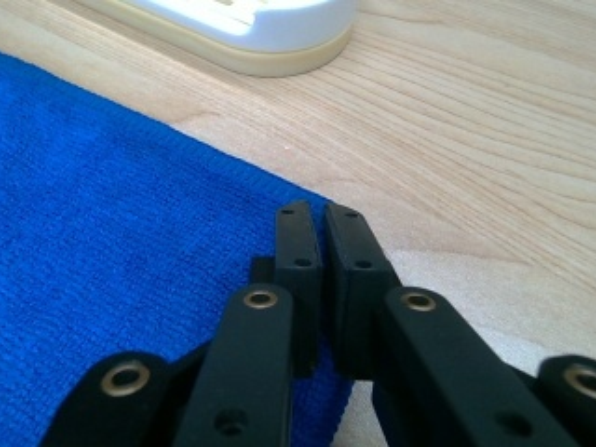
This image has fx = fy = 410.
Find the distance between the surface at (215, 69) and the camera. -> Its depth is about 15.2 centimetres.
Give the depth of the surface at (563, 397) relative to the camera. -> The depth is 5.5 centimetres.
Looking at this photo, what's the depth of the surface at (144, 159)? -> The surface at (144, 159) sits about 12.7 centimetres away.
